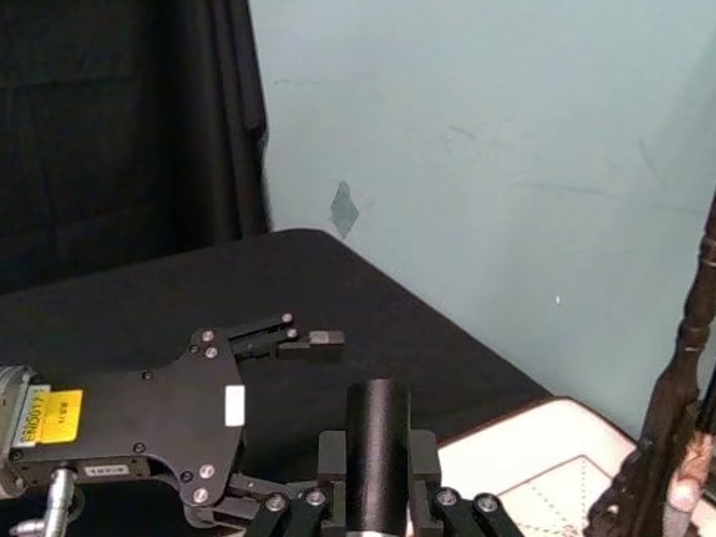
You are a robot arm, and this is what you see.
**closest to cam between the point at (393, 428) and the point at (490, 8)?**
The point at (393, 428).

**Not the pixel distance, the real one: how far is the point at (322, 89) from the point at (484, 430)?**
43.4 centimetres.

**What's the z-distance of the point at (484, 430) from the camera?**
41.9 centimetres.

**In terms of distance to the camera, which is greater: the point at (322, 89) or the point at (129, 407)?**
The point at (322, 89).

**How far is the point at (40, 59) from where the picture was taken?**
71.0 centimetres.

